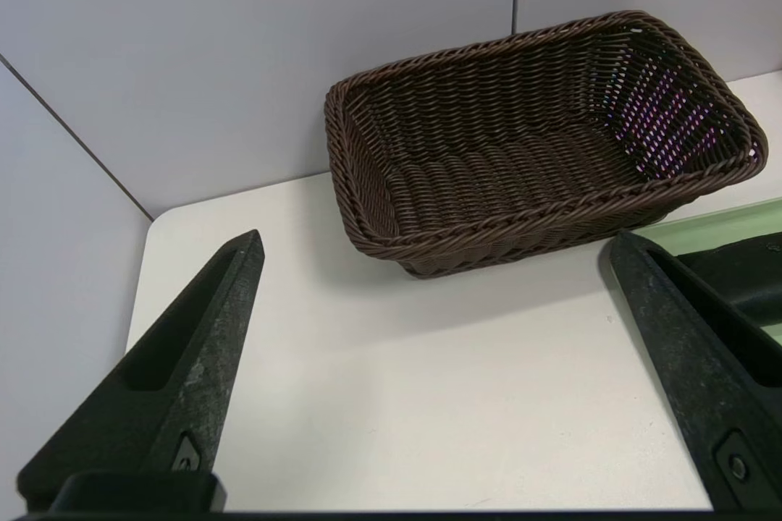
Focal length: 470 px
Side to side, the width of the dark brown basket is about 0.190 m.
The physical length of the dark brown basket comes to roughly 0.300 m.
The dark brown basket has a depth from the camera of 0.467 m.
